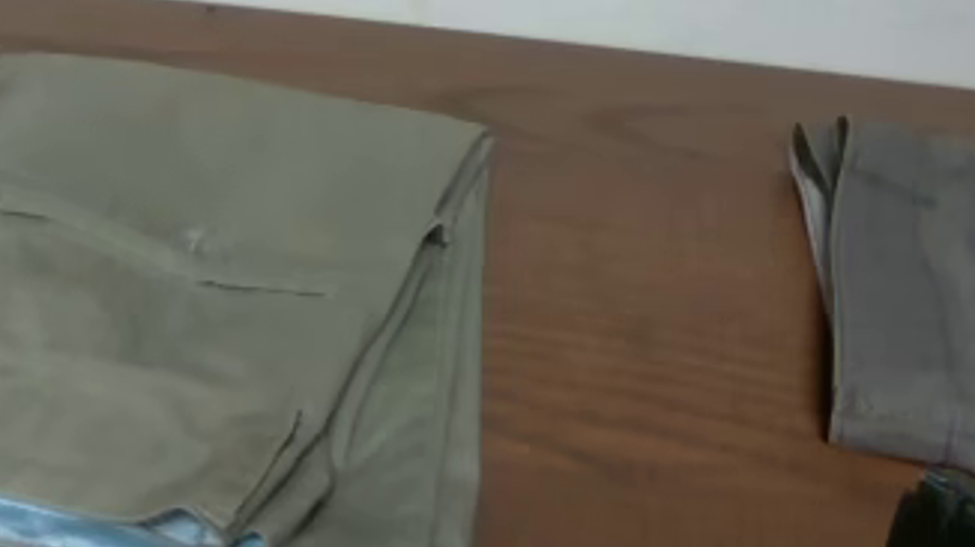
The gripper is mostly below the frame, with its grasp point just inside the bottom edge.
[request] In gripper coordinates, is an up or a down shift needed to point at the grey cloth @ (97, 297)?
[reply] down
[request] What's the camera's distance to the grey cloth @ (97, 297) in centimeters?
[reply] 32.5
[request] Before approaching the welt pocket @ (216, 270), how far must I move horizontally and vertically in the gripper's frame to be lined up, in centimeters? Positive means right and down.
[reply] -8.0, 10.9
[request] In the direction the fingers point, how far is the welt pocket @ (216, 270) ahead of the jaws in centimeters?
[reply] 22.8
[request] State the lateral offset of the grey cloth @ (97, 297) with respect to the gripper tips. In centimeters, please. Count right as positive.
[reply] -11.5
